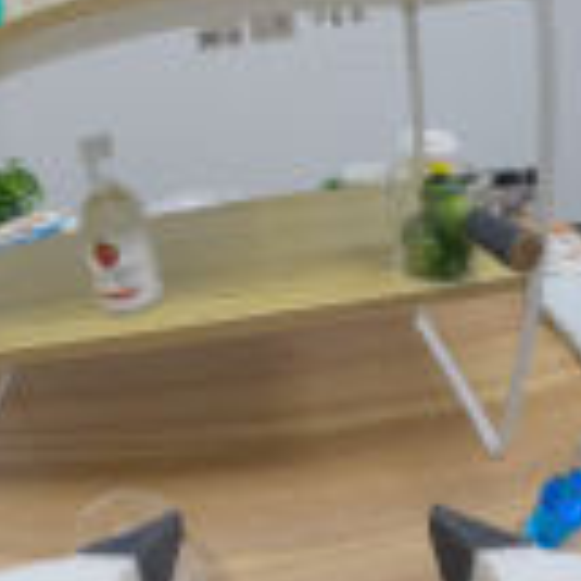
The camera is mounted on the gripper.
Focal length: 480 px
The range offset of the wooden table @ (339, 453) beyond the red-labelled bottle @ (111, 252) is 0.12 meters.
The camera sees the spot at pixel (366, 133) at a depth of 2.02 meters.
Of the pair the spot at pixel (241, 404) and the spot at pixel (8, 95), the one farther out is the spot at pixel (8, 95).
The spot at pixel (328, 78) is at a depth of 1.89 meters.
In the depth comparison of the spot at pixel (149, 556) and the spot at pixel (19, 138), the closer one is the spot at pixel (149, 556).
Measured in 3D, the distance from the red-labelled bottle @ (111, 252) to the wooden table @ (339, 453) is 0.23 meters.
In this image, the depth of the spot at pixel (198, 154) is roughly 1.99 meters.
